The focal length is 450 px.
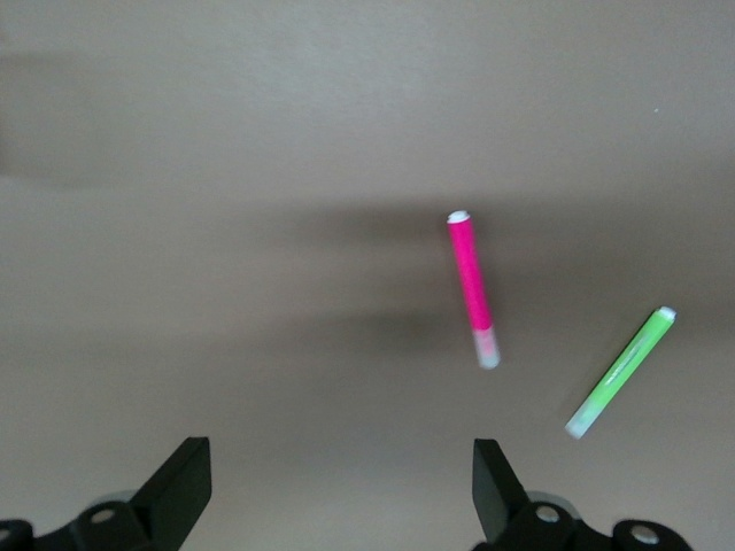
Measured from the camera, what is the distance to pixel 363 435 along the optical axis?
15.92 inches

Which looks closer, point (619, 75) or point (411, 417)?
point (619, 75)

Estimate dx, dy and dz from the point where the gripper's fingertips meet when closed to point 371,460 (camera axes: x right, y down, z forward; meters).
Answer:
(0.011, 0.106, 0.250)

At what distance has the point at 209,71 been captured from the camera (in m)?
0.298

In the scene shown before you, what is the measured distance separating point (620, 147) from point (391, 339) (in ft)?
0.733

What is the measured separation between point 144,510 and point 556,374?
1.133 ft

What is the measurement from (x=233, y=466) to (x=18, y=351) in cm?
21.0

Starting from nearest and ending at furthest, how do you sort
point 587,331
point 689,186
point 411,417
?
point 689,186
point 587,331
point 411,417

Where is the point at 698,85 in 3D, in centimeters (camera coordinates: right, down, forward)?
(22.3, -13.3, 30.0)

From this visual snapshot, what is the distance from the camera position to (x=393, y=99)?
0.303 metres

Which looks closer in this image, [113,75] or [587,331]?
[113,75]

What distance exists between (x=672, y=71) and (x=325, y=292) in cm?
28.8

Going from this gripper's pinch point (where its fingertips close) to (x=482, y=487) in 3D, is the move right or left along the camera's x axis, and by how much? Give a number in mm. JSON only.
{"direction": "right", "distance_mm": 44}

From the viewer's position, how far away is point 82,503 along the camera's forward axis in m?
0.436

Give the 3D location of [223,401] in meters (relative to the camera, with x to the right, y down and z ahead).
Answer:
(-0.130, 0.107, 0.392)

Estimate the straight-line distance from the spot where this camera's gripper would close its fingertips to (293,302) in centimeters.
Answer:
20.6

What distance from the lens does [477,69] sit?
11.66 inches

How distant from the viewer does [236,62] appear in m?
0.296

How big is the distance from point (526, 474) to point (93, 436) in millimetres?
406

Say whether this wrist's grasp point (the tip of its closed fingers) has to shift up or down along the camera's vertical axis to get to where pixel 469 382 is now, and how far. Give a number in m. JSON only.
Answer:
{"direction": "down", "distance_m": 0.026}

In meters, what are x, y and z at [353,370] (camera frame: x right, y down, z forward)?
(-0.015, 0.077, 0.381)

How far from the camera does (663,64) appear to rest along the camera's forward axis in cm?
29.5

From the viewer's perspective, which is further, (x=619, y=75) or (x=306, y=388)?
(x=306, y=388)

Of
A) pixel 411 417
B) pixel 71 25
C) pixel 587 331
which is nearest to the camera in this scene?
pixel 71 25

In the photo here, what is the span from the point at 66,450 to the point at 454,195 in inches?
16.56

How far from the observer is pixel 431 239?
1.123ft

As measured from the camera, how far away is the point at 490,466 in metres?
0.129
